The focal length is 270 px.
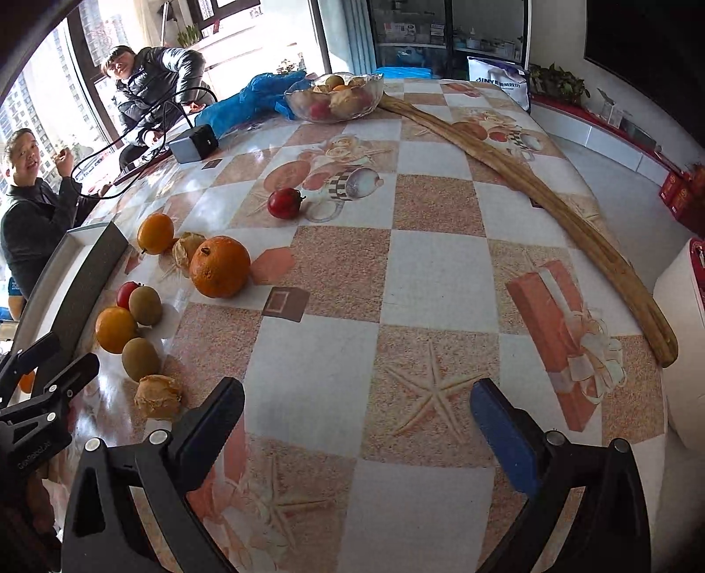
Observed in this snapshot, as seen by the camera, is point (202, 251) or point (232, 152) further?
point (232, 152)

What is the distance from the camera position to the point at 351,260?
6.23 inches

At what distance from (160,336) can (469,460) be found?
0.193 metres

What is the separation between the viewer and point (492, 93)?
1.024ft

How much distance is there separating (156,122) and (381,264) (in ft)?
4.917

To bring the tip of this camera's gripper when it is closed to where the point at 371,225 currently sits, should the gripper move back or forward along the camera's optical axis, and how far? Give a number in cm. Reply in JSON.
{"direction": "forward", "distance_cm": 4.3}

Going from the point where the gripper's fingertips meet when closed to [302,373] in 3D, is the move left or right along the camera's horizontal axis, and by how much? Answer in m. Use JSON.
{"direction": "left", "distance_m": 0.027}

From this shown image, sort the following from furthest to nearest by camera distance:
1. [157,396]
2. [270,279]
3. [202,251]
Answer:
[270,279], [202,251], [157,396]

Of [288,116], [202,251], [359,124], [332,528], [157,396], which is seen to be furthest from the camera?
[288,116]

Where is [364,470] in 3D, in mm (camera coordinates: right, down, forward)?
(4, 73, 100)

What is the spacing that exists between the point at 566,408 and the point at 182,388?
0.206 meters

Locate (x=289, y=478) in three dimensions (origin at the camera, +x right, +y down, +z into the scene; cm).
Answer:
(-2.9, 7.9, 10.0)

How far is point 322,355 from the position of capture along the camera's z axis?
13.0 centimetres

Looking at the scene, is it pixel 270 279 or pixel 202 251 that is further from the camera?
pixel 270 279

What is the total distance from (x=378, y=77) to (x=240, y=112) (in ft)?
0.690

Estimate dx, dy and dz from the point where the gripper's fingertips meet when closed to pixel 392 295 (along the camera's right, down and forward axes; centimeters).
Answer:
(1.9, -3.9, 1.4)

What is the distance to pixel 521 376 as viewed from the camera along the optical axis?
0.363 feet

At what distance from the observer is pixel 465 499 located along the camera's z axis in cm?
8.6

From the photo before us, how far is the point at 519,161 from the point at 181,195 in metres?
0.350

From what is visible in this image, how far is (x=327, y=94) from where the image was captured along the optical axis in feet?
0.785

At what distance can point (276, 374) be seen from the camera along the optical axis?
12.7 centimetres

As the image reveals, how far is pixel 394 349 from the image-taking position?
0.419 feet

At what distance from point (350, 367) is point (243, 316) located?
0.070 m

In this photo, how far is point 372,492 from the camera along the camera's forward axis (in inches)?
3.71

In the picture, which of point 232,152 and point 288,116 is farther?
point 288,116

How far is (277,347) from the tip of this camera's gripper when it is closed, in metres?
0.043

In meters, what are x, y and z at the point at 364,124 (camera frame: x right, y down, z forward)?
(0.010, -0.202, 0.265)
